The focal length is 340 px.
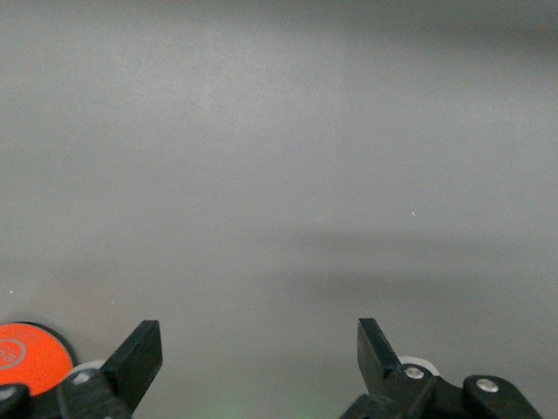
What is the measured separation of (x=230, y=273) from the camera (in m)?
0.593

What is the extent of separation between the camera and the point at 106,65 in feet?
1.737

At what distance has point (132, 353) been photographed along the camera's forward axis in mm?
124

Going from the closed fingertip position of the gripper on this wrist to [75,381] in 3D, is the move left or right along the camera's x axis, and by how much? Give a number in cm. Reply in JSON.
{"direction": "left", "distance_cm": 5.3}

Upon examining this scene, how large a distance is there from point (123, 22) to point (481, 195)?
0.638 meters

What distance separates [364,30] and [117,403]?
564 millimetres

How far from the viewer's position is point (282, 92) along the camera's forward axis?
1.748ft

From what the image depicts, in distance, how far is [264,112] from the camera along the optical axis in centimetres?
53.9

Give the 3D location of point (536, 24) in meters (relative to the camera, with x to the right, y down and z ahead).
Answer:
(0.385, -0.286, 0.509)

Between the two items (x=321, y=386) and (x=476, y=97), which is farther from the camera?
(x=321, y=386)

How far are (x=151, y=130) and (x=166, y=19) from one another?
0.557ft

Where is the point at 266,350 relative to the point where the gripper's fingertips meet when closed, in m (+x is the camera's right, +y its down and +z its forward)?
(-0.018, 0.190, 0.455)

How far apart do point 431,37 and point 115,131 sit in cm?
52.0

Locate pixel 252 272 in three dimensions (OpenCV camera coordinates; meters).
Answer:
(-0.051, 0.104, 0.592)

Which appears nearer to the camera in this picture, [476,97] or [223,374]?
[476,97]

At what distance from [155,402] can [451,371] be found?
56.3 cm

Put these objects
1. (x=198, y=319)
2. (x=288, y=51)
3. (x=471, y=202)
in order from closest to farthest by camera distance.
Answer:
(x=288, y=51) < (x=471, y=202) < (x=198, y=319)

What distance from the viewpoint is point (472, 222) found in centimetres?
56.8

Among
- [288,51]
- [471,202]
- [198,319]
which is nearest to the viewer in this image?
[288,51]

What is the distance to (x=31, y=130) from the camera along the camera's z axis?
0.550 m

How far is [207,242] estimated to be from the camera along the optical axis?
58.3cm

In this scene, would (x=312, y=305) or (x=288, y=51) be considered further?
(x=312, y=305)

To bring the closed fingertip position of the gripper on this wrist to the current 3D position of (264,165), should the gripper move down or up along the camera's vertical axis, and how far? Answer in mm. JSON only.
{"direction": "up", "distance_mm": 141}

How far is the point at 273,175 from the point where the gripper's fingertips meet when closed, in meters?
0.413

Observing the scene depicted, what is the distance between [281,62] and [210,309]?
0.434 meters

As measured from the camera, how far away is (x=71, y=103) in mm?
541

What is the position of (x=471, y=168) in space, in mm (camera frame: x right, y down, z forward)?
(311, -74, 551)
